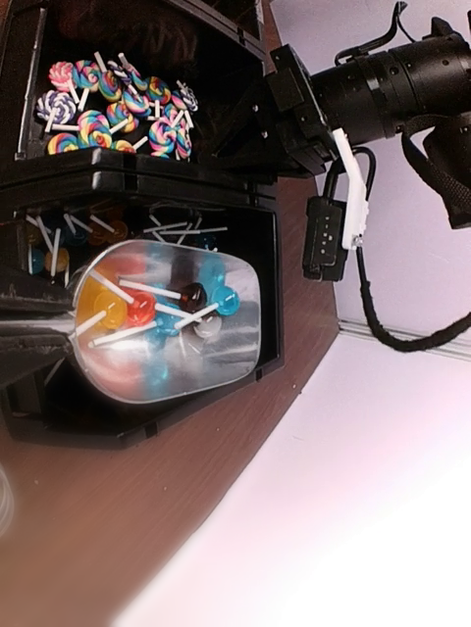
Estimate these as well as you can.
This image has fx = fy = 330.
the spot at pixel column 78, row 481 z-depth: 0.284 m
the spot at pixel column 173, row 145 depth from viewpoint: 0.221 m
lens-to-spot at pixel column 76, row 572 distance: 0.283 m
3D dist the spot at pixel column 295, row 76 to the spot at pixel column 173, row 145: 0.109 m
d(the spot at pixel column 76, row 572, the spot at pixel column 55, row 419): 0.310 m
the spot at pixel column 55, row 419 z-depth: 0.141 m
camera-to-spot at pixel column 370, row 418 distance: 0.567 m
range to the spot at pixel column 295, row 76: 0.146 m
